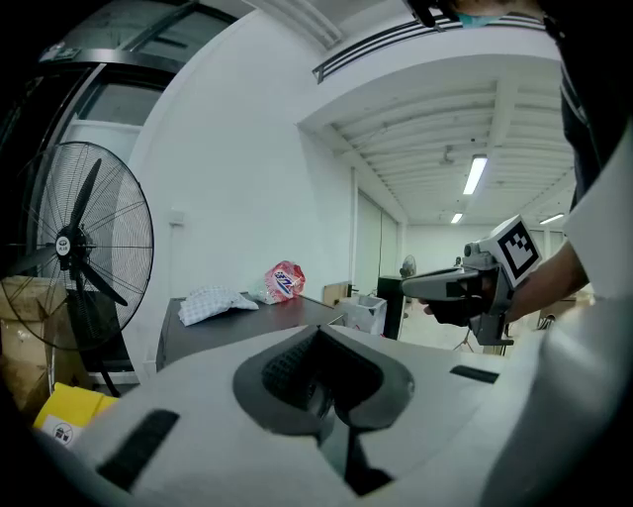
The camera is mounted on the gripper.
The depth of the surface at (254, 224) is 1.05 m.
The camera is separated from the surface at (424, 220) by 4.28 m.
Looking through the camera, the surface at (429, 201) is about 3.11 m away.
The distance between the lens and the surface at (332, 148) is 1.70 m.
